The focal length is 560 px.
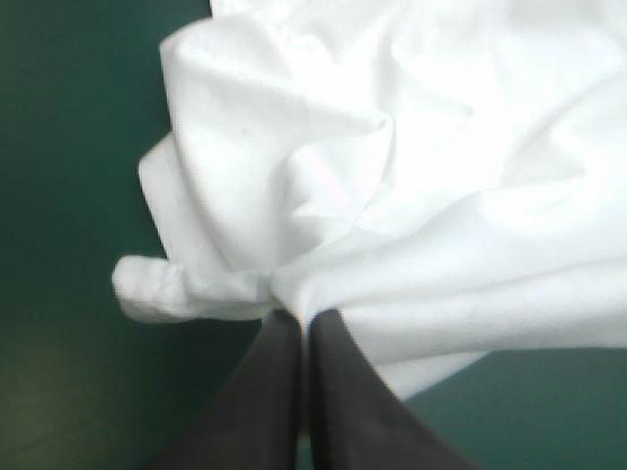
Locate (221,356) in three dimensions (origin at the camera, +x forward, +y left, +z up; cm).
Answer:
(26.2, 4.3, -5.6)

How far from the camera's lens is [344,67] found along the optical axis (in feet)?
0.856

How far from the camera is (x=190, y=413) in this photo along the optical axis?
261mm

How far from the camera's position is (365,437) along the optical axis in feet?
0.240

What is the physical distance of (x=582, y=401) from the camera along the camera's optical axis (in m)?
0.273

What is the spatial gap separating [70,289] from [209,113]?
107 mm

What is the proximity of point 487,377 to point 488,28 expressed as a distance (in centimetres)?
17.0

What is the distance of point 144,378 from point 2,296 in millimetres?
77

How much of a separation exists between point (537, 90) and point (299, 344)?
217 mm

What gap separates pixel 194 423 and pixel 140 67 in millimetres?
237

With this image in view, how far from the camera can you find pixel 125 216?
10.55 inches

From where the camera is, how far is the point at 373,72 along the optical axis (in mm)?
261

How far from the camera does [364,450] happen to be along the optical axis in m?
0.070

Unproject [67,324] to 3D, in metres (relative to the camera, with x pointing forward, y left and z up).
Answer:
(0.262, 0.115, -0.041)

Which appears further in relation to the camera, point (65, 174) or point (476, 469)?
point (65, 174)

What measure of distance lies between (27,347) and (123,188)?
84 millimetres

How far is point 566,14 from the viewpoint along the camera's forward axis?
27.8 centimetres

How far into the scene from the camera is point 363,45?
0.264 metres

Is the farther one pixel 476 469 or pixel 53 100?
pixel 53 100

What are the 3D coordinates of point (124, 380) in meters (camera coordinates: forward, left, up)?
(0.259, 0.086, -0.066)

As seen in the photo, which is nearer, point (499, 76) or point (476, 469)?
point (476, 469)
